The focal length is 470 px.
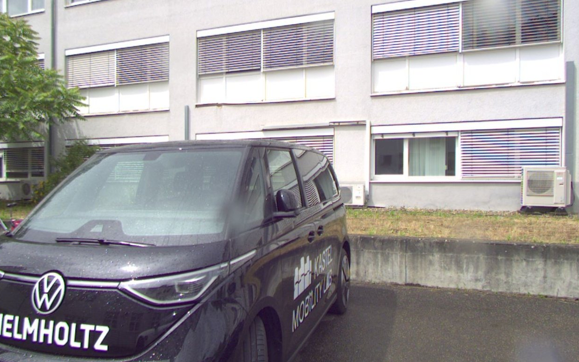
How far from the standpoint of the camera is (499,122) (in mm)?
11786

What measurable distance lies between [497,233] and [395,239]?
1.64 meters

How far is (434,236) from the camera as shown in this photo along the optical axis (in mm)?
6970

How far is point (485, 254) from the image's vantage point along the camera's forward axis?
6743 millimetres

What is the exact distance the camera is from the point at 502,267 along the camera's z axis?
21.8 feet

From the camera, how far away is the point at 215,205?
5231 mm

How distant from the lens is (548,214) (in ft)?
35.0

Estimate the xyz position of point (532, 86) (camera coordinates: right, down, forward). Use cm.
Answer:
(560, -210, 1157)

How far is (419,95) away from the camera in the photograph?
1227cm

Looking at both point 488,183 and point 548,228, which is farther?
point 488,183

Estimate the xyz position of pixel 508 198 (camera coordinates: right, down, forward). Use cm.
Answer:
(515, 40, 1171)

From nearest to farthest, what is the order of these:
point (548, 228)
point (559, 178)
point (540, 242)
point (540, 242), point (548, 228), point (559, 178)

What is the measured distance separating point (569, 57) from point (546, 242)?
20.8 feet

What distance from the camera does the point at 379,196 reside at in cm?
1256

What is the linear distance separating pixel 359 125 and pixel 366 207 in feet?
7.32

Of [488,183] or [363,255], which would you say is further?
[488,183]

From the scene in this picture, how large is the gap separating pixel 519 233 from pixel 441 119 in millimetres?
5316

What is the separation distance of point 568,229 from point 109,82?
13248 millimetres

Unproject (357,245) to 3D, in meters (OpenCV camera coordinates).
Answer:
(1.01, 0.95, 7.23)

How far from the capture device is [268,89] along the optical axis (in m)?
13.6

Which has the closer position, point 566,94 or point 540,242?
point 540,242

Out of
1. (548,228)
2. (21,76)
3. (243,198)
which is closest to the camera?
(243,198)

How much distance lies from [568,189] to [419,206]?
312 centimetres
